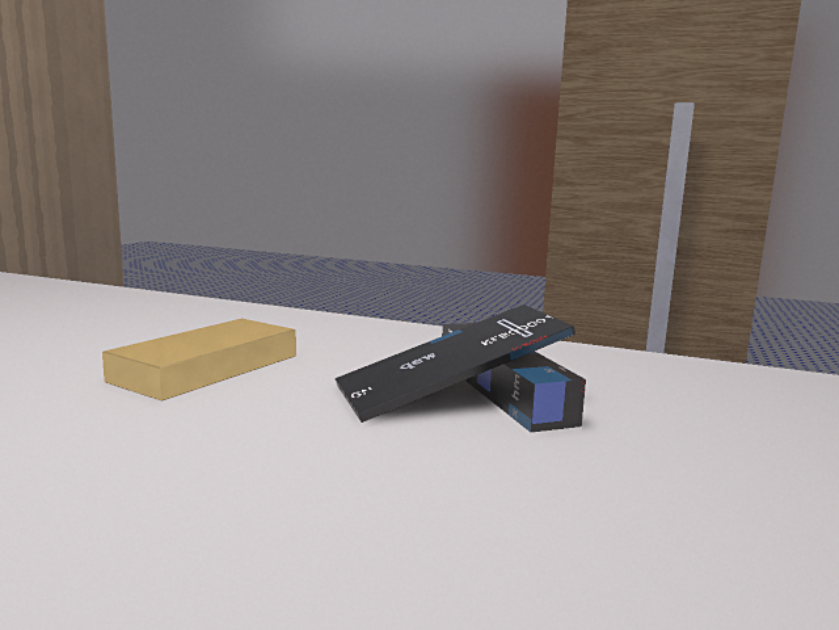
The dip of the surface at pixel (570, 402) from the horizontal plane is 90 degrees.
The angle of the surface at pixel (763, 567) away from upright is 90 degrees.
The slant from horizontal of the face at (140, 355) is 2 degrees.
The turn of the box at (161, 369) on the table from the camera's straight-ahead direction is 31 degrees.
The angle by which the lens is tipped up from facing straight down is 77 degrees.
